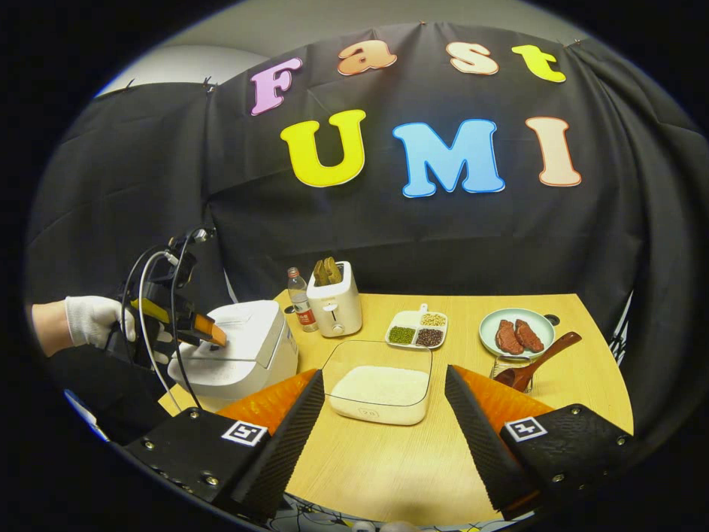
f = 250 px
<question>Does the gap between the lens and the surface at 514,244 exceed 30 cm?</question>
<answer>yes</answer>
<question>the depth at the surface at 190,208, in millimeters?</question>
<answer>980 mm</answer>
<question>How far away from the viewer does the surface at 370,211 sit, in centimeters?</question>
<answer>80.8 cm</answer>
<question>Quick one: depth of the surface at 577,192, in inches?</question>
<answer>19.7 in</answer>
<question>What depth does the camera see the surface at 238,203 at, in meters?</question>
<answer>0.985 m</answer>
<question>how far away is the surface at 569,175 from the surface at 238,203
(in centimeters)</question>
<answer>130.9 cm</answer>
